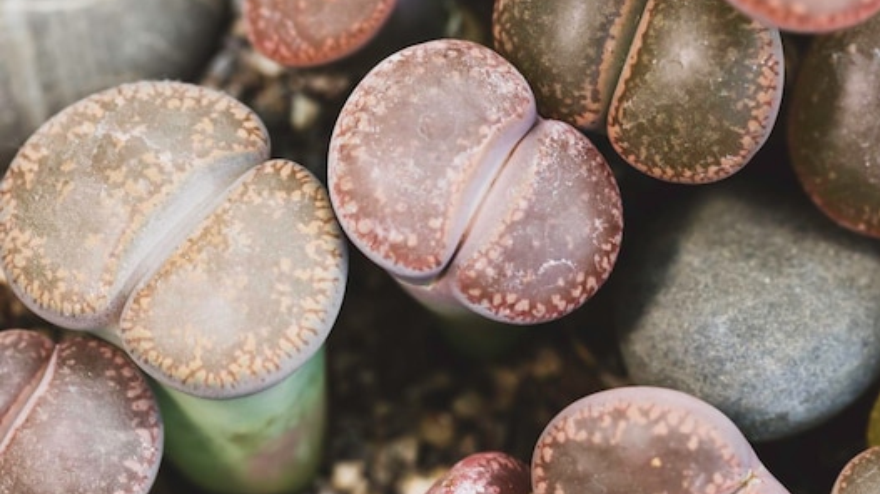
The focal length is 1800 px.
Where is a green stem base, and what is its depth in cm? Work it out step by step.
Location: (249, 436)
Edges: (164, 451), (324, 421)
Apparent size = sqrt((324 - 164)^2 + (451 - 421)^2) = 163 px
Actual size ≈ 1.4 cm
Depth = focal length * actual size / apparent size = 1800 * 1.4 / 163 = 15.5 cm
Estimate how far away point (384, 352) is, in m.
0.173
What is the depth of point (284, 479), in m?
0.164
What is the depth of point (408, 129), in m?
0.139
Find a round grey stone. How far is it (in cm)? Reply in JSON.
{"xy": [762, 307], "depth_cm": 15.1}
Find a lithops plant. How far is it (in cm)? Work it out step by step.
Location: (471, 186)
Edges: (358, 89), (595, 289)
Apparent size = sqrt((595 - 358)^2 + (289 - 89)^2) = 310 px
Actual size ≈ 2.4 cm
Depth = focal length * actual size / apparent size = 1800 * 2.4 / 310 = 13.9 cm
